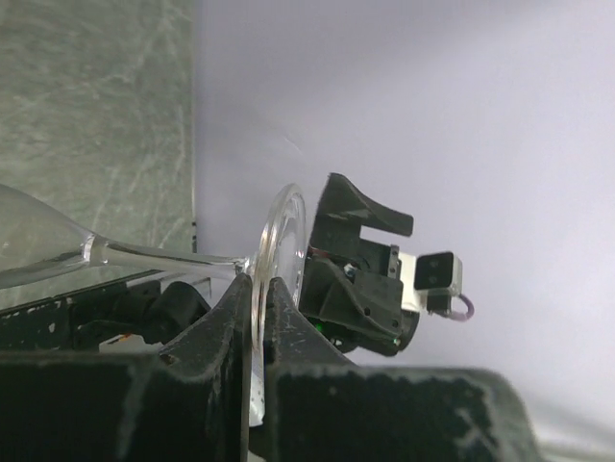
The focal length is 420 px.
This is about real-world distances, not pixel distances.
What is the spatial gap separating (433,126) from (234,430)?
2.514 ft

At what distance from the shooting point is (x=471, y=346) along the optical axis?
77.5 centimetres

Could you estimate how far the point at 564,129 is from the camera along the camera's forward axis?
0.710 metres

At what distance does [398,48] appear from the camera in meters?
0.767

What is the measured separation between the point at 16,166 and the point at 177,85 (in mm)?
381

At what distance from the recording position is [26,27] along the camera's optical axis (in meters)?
0.475

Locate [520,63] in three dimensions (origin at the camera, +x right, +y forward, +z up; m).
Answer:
(0.357, 0.718, 0.282)

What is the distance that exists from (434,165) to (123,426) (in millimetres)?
787

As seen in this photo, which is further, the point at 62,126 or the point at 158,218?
the point at 158,218

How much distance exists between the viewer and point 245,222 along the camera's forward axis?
0.880 metres

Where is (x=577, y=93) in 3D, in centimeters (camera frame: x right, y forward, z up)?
(43.9, 70.2, 22.4)

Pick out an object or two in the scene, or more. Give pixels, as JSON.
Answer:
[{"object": "clear wine glass", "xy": [282, 236]}]

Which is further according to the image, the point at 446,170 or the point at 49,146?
the point at 446,170

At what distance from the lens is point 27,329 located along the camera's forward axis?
489 mm

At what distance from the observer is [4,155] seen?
17.89 inches

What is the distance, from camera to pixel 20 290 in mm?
481

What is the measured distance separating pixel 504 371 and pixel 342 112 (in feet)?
1.839

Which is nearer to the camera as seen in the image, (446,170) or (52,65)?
(52,65)
